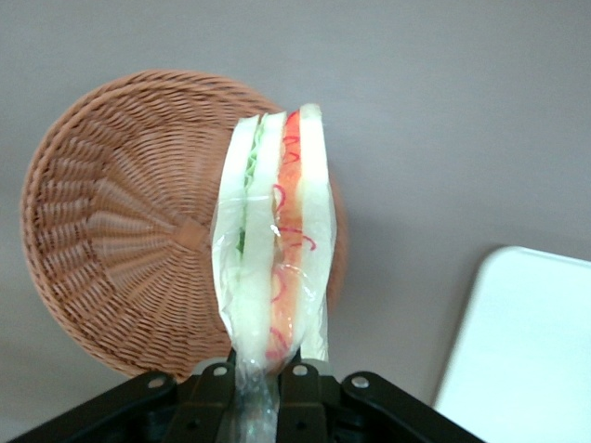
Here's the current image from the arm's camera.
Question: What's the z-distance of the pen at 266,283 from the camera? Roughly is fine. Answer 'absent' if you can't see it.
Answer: absent

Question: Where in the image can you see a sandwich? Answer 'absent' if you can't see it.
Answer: 274,251

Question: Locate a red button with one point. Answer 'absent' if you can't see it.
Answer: absent

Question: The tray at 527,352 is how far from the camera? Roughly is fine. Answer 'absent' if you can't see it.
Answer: Looks like 38 cm.

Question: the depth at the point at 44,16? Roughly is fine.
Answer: Somewhere near 34 cm.

